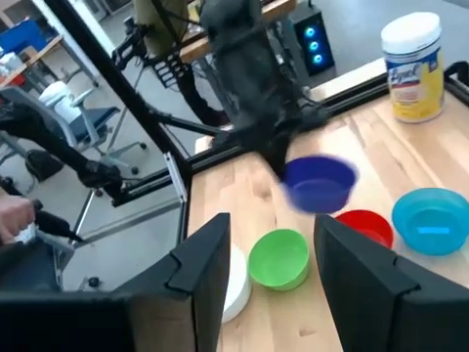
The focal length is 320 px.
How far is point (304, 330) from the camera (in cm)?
51.4
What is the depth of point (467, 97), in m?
0.693
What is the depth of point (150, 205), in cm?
243.0
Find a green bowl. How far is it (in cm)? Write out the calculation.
Location: (278, 255)
Edges: (249, 257), (308, 261)
Apparent span = √((308 - 249)² + (261 - 257)²) = 59 px
Actual span ≈ 11.5 cm
Distance = focal length × actual span / apparent span = 320 × 11.5 / 59 = 62.4 cm
